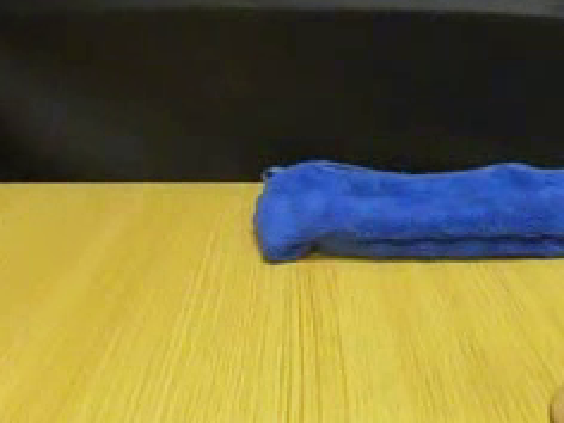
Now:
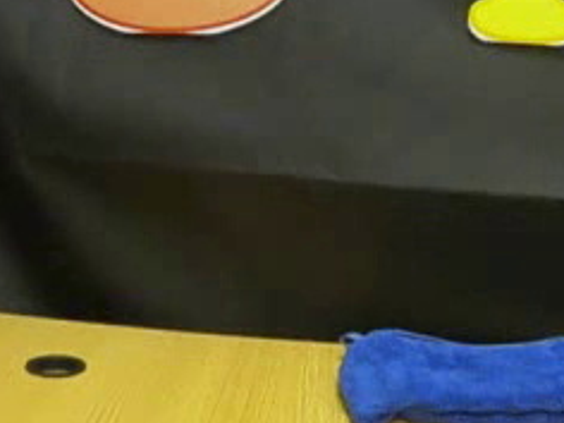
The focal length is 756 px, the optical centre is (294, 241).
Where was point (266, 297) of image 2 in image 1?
[186, 142]
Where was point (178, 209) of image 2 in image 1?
[86, 58]
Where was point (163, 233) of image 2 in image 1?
[74, 85]
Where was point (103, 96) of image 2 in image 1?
out of view
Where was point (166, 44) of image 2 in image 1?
out of view
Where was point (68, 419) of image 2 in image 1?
out of view
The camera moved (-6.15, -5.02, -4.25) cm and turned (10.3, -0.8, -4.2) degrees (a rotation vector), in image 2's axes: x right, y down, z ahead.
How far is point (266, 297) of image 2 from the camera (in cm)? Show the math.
Match in image 1: (186, 142)
Lens distortion: too large to triangulate
Estimated depth ≈ 77.1 cm
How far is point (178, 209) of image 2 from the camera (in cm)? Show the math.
Match in image 1: (86, 58)
Lens distortion: too large to triangulate
Estimated depth ≈ 76.8 cm
